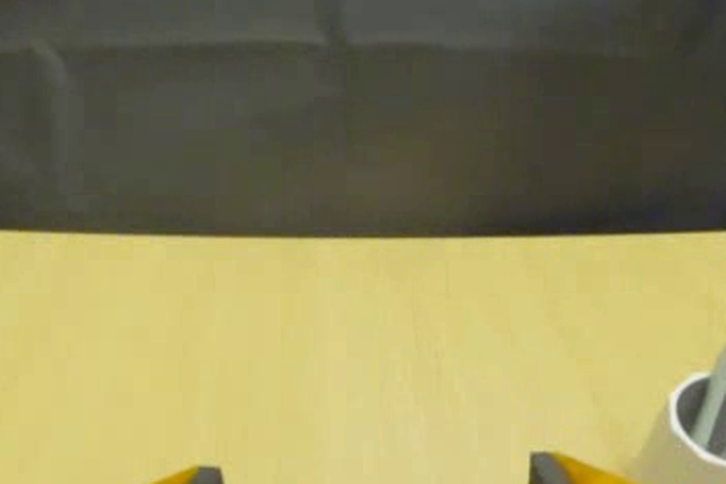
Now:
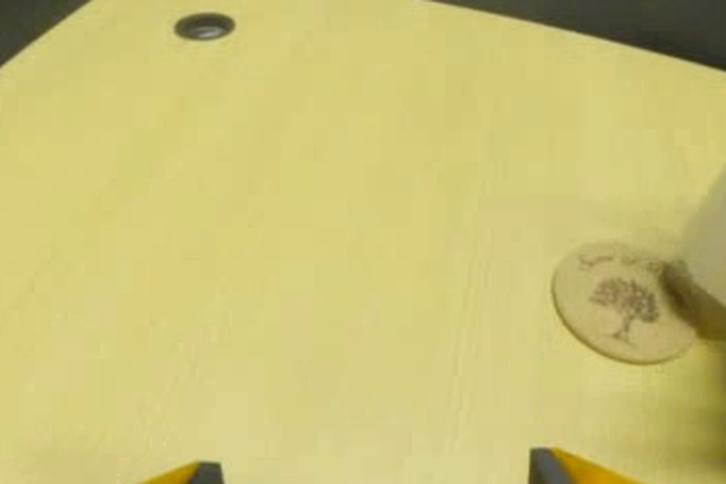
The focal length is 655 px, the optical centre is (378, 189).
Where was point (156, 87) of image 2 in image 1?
out of view
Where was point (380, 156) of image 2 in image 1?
[97, 448]
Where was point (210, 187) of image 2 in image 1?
out of view
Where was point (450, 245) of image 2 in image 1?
out of view
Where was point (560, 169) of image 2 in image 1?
[299, 422]
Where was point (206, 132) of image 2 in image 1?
out of view
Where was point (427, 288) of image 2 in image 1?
out of view
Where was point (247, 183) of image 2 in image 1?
out of view
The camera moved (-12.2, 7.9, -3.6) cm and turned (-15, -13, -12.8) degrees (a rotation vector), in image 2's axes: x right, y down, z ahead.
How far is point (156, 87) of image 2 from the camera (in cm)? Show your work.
In image 1: out of view, so can't triangulate
Depth by eye ≈ 52.4 cm
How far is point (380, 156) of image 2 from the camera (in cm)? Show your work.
In image 1: (97, 448)
Lens distortion: too large to triangulate
Depth by eye ≈ 48.3 cm
